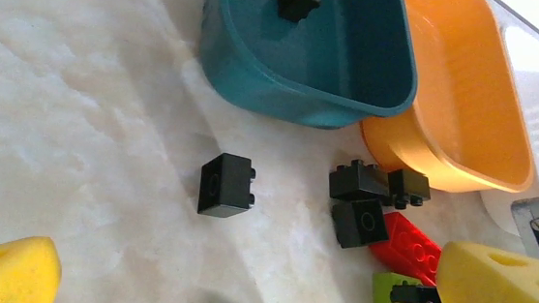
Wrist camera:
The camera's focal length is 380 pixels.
With the orange tub @ (461, 136) as the reference, the dark teal tub @ (339, 68) lies to the left in the picture.
Vertical direction in the photo, the dark teal tub @ (339, 68) to the orange tub @ (461, 136): down.
